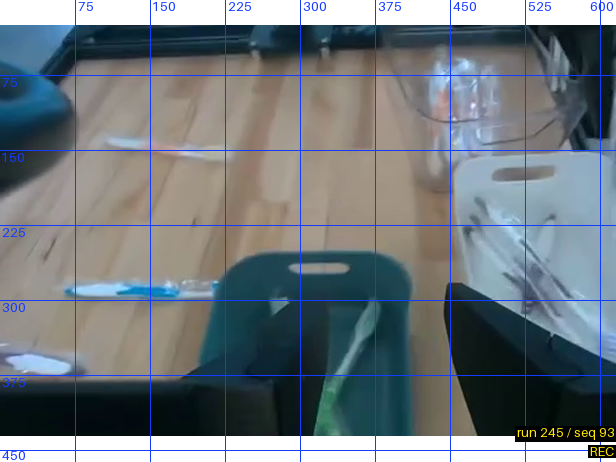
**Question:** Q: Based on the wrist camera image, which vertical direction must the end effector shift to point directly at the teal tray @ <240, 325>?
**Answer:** down

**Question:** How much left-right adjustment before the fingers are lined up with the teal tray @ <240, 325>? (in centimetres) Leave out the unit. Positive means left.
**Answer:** 10.2

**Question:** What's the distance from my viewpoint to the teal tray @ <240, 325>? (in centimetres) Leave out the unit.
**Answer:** 30.6

